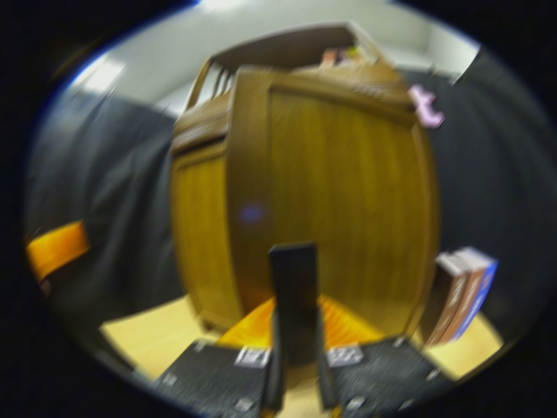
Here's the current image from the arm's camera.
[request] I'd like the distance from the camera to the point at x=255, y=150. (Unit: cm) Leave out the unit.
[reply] 15.8
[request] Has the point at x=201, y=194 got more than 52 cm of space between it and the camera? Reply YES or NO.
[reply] NO.
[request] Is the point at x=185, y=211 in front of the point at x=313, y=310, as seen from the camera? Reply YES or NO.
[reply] NO.
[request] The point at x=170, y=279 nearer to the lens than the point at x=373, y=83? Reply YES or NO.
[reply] NO.
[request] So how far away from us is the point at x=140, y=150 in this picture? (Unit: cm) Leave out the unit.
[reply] 88.0
